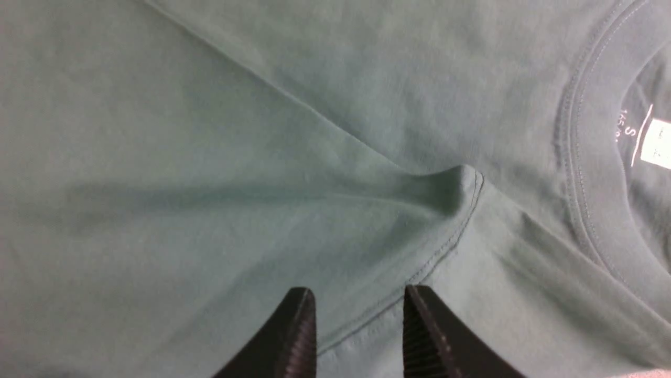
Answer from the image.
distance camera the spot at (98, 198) Approx. 0.202 m
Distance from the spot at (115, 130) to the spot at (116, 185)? Approx. 0.024 m
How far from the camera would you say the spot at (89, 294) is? Approx. 0.201 m
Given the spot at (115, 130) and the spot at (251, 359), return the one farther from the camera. The spot at (115, 130)
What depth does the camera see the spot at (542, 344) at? Approx. 0.217 m
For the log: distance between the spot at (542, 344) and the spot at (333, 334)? Approx. 0.095 m
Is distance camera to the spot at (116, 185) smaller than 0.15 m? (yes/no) No
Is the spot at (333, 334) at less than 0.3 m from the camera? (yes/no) Yes
